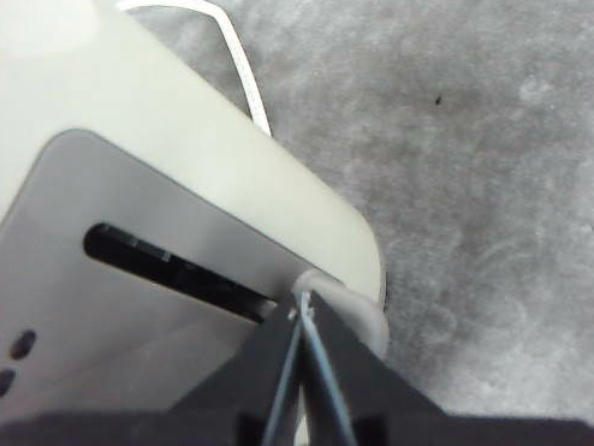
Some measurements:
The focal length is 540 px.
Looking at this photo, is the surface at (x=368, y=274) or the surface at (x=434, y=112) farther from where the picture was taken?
surface at (x=434, y=112)
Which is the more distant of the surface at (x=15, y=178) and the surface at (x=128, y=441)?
surface at (x=15, y=178)
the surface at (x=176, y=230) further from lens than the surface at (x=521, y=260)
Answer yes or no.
No
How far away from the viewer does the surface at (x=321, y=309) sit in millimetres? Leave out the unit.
119
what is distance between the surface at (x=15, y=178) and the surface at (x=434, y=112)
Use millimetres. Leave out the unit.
180
